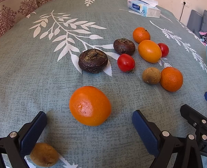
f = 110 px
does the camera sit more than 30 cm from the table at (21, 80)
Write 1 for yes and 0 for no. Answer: 0
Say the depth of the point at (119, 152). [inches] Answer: 3.7 in.
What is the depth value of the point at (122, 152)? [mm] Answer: 93 mm.
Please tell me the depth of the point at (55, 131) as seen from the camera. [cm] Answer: 9.6 cm.
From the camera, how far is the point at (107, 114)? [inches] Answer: 3.7 in.
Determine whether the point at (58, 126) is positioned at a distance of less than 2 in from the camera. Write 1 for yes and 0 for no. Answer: 0
